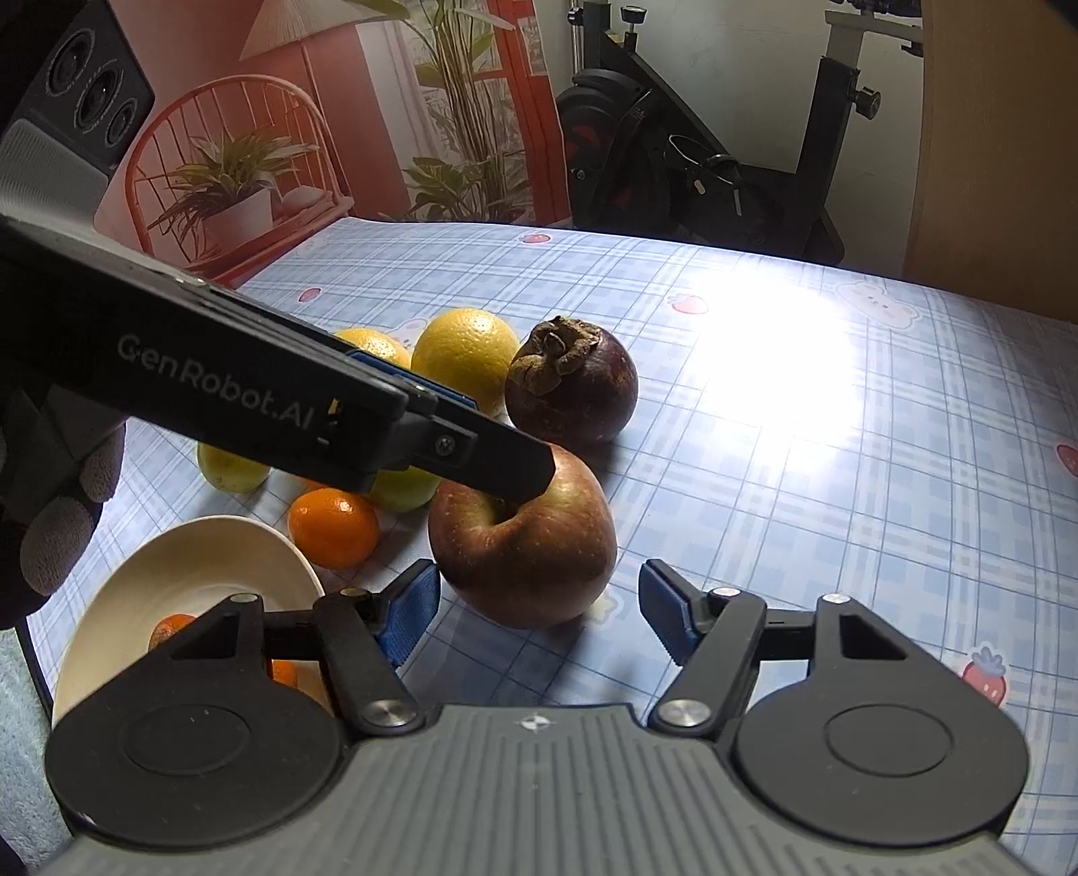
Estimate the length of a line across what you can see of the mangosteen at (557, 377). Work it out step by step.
True span ≈ 5.6 cm
Opposite edges: (512, 358), (634, 410)
Apparent span = √((634 − 512)² + (410 − 358)²) = 133 px
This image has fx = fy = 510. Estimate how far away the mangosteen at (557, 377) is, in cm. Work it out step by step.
Distance from the camera = focal length × true span / apparent span = 510 × 5.6 / 133 = 21.5 cm
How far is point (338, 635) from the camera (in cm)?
7.5
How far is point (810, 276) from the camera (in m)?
0.313
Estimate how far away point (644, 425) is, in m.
0.241
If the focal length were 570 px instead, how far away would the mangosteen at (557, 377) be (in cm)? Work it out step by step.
Distance from the camera = focal length × true span / apparent span = 570 × 5.6 / 133 = 24.0 cm
